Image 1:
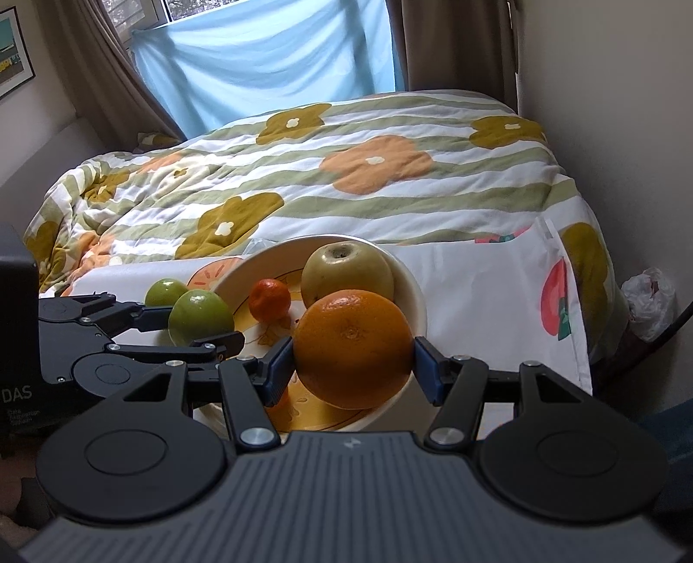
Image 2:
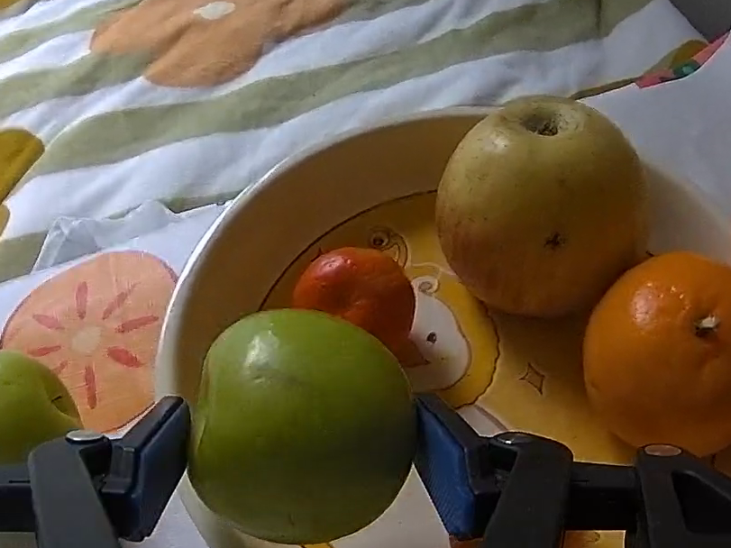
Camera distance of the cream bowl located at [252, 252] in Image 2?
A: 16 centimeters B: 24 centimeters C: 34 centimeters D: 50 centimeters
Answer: B
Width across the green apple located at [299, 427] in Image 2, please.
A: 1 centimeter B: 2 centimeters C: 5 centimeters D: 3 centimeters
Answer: C
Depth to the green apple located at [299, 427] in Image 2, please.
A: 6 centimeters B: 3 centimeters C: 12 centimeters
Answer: C
